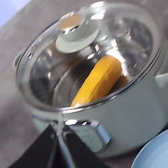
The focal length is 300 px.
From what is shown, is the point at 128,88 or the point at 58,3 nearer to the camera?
the point at 128,88

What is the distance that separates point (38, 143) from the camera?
107 millimetres

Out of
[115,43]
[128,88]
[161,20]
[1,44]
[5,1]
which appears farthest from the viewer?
[5,1]

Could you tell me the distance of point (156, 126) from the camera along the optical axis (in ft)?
1.47

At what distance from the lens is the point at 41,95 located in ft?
1.63

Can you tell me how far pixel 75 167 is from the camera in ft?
0.30

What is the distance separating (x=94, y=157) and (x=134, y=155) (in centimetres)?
39.1

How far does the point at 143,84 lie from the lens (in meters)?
0.40

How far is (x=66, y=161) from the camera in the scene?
0.10 meters

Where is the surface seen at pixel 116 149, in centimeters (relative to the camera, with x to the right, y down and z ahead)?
(4.6, 9.3, 44.5)

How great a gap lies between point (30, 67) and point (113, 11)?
0.17 m

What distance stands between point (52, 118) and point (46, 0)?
64.5cm

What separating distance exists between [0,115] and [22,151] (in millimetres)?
131

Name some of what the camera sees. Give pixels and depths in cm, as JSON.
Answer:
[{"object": "steamer", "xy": [134, 114], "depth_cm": 41.5}]

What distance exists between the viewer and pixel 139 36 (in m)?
0.49

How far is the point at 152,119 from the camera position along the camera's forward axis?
0.44 meters

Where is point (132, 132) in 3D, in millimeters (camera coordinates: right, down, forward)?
(67, 67, 431)

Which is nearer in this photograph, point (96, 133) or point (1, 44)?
point (96, 133)
